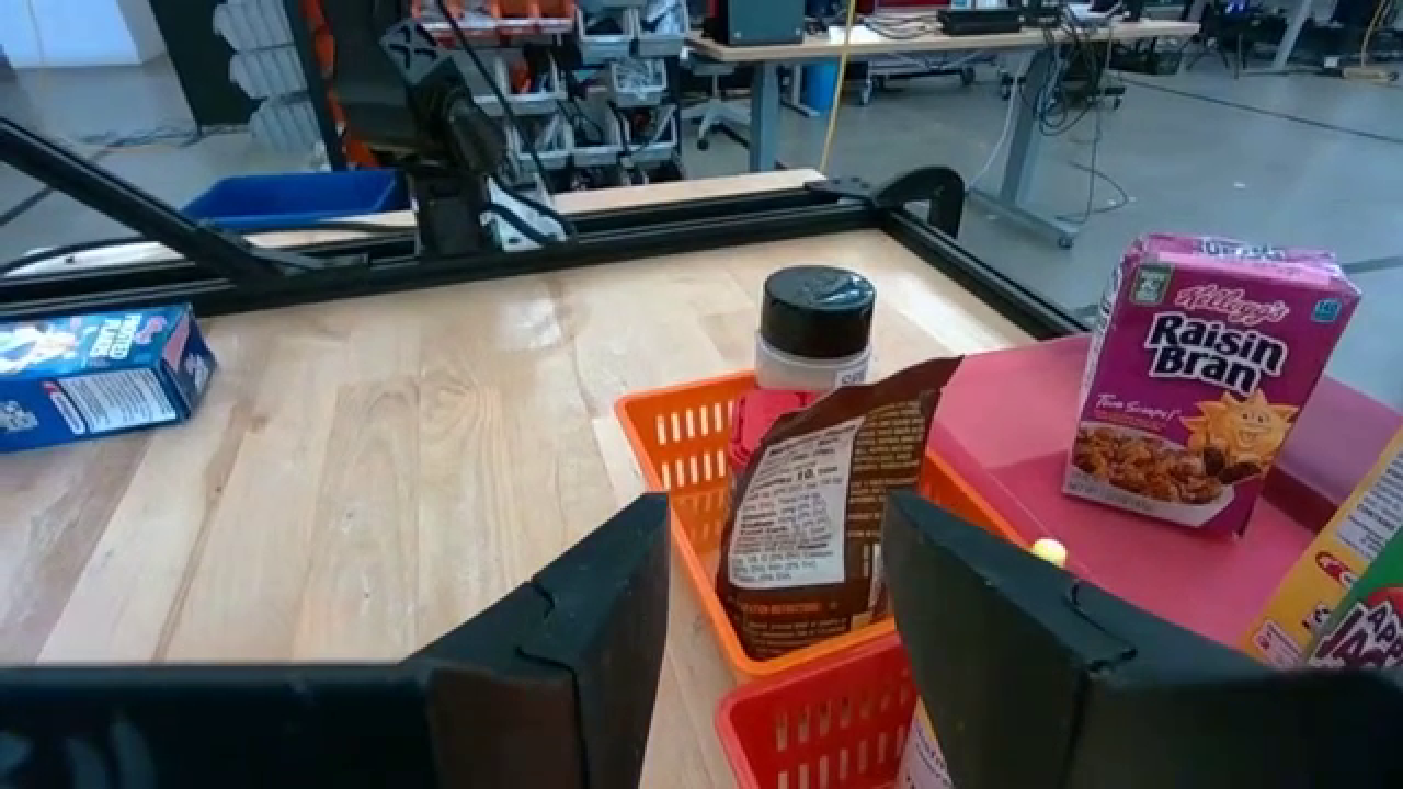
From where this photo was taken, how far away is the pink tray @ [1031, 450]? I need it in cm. Roughly 36.5 centimetres from the viewpoint.
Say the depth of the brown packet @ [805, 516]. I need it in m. Estimated at 0.228 metres.
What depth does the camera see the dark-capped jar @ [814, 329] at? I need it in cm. Approximately 26.7 centimetres.
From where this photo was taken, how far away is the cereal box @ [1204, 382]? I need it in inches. The depth is 11.2 inches.
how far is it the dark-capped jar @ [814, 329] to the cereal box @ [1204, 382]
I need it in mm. approx 165 millimetres
